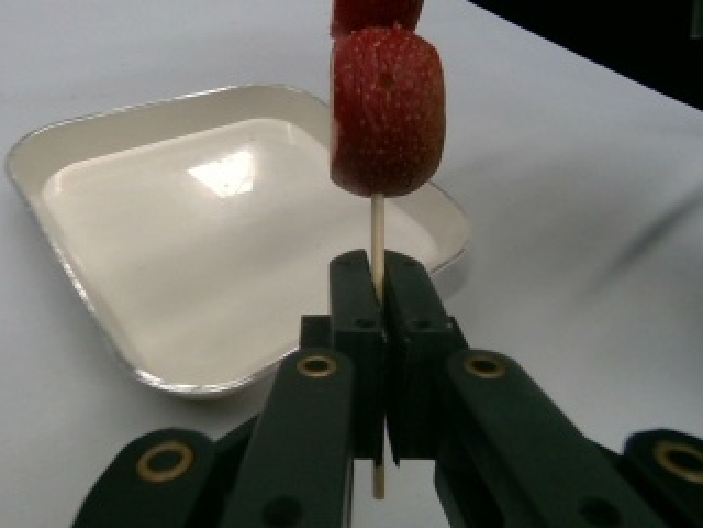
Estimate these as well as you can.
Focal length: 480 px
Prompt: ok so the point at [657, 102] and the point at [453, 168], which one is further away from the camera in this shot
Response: the point at [657, 102]

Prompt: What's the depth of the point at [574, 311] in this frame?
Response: ~20.9 cm

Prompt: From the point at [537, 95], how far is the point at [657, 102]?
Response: ~11.5 cm

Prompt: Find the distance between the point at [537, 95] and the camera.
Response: ~36.8 cm

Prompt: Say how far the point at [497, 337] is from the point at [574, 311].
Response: ~4.3 cm

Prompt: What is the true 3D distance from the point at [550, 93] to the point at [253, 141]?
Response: ~25.0 cm

